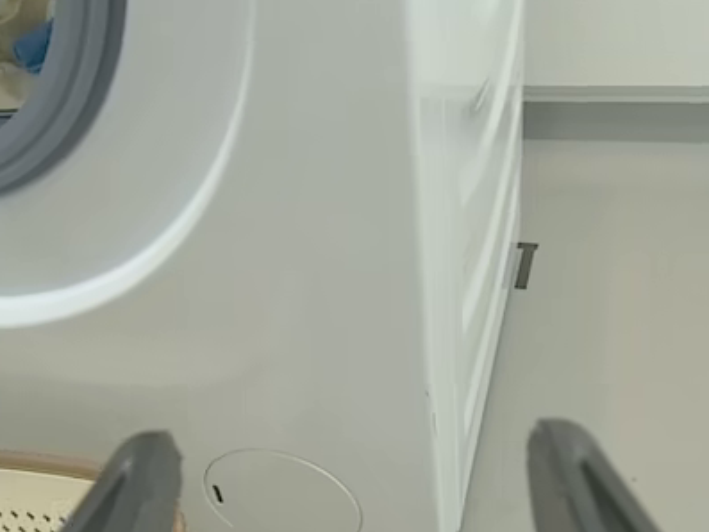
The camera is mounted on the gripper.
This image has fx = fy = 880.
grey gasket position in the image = column 91, row 20
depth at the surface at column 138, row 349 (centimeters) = 52
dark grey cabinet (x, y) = not in the image
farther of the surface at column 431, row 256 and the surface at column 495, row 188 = surface at column 495, row 188
